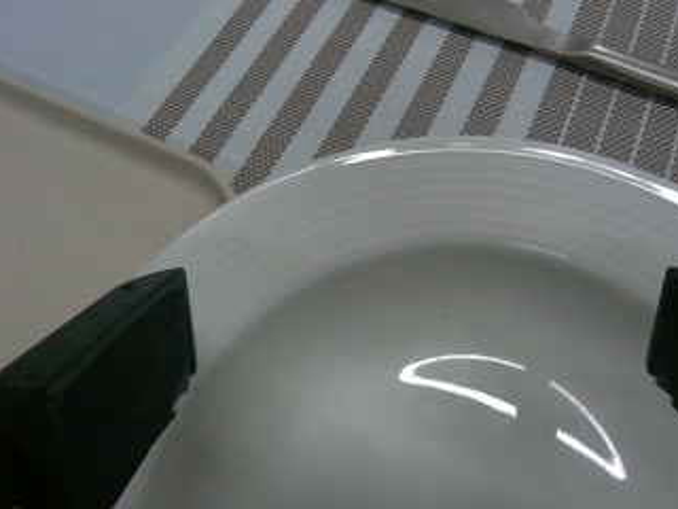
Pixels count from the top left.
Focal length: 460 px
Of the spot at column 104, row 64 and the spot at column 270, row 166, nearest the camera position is the spot at column 270, row 166.
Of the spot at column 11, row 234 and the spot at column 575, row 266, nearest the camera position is the spot at column 575, row 266.
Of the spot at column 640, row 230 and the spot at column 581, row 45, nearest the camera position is the spot at column 640, row 230.
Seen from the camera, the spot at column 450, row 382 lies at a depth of 12.8 cm.
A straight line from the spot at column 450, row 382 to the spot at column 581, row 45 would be 14.2 cm long.
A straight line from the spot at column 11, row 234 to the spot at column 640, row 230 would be 19.8 cm long.
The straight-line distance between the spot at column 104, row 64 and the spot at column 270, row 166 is 8.8 cm.
